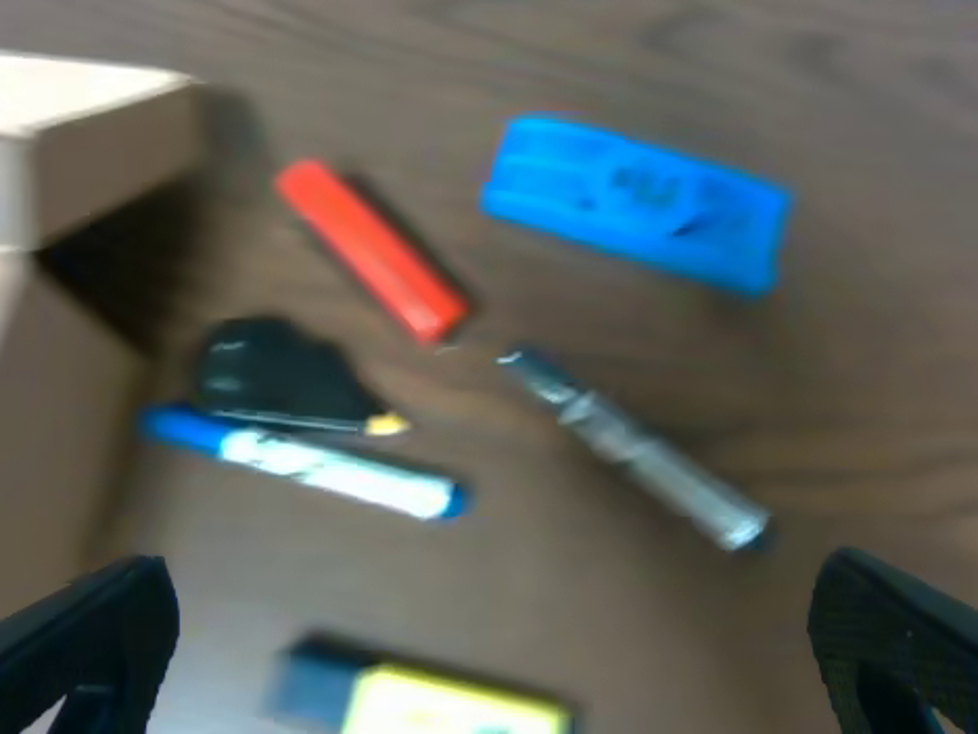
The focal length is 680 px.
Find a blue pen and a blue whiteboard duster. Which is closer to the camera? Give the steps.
Blue pen: pixel (414, 492), depth ≈ 28.1 cm
Blue whiteboard duster: pixel (609, 191), depth ≈ 32.3 cm
Depths: 28.1 < 32.3
Closer to the camera: blue pen
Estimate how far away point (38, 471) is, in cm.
23.6
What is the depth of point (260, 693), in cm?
26.5
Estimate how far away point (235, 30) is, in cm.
38.1
